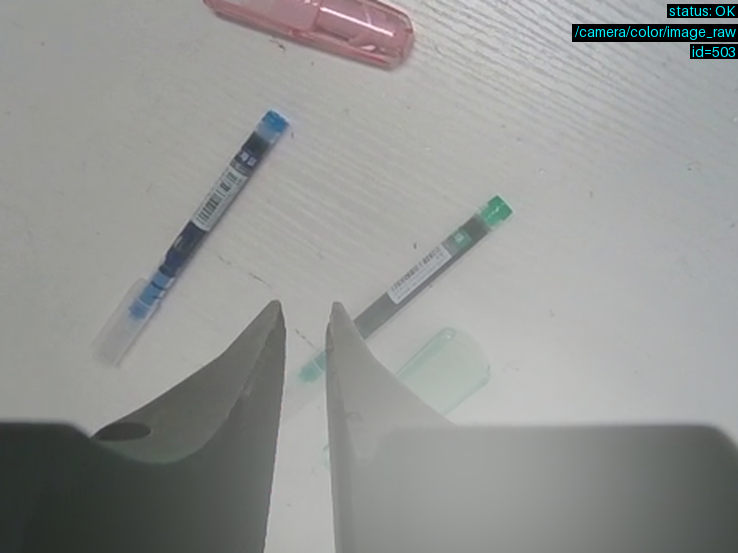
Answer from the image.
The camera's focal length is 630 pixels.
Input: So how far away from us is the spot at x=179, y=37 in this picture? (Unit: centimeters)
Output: 25.6 cm
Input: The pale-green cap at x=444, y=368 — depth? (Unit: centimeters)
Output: 25.8 cm
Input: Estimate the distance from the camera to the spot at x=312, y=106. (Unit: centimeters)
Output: 25.4 cm
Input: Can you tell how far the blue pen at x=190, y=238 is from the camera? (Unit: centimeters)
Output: 26.6 cm
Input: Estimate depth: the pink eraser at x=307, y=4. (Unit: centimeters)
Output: 23.4 cm
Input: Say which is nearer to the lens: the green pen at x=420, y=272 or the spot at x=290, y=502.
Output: the green pen at x=420, y=272
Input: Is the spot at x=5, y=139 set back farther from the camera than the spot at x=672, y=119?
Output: yes
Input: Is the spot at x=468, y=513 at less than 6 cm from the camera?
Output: yes
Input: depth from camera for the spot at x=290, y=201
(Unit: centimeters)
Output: 26.5 cm
